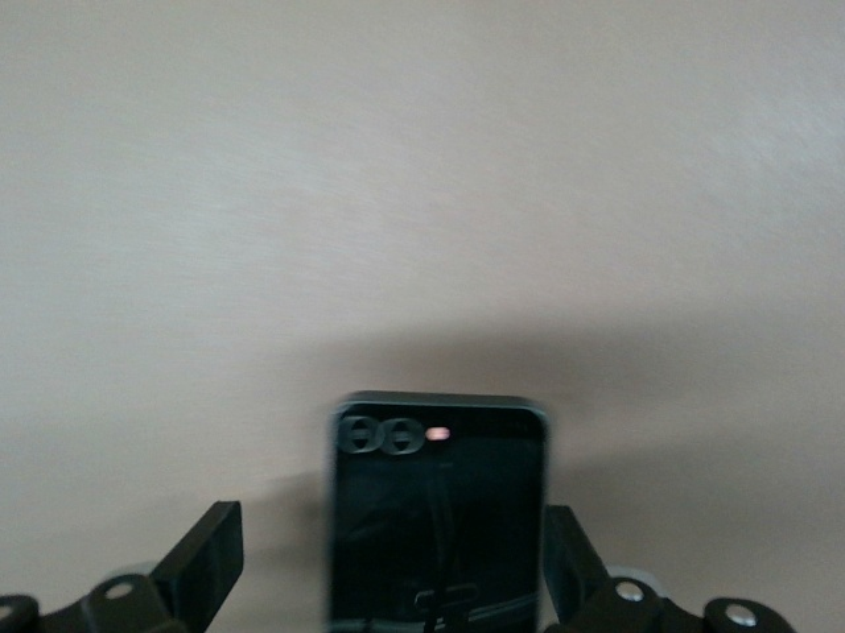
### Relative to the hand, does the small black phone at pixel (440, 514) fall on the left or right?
That's right.

